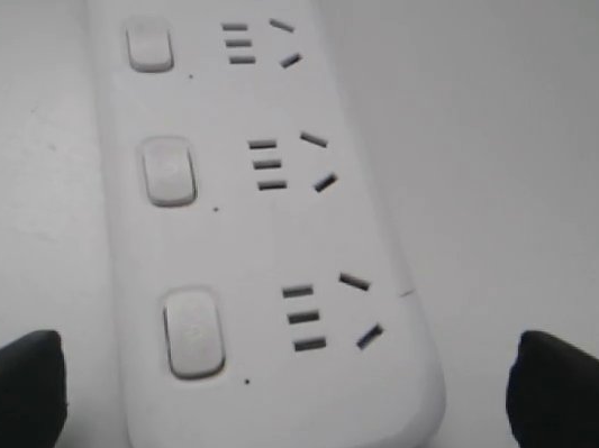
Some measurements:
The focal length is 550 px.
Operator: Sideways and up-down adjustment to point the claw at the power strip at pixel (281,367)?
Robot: Needs 3 millimetres to the left and 5 millimetres up to point at the power strip.
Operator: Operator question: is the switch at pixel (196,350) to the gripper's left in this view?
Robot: Yes
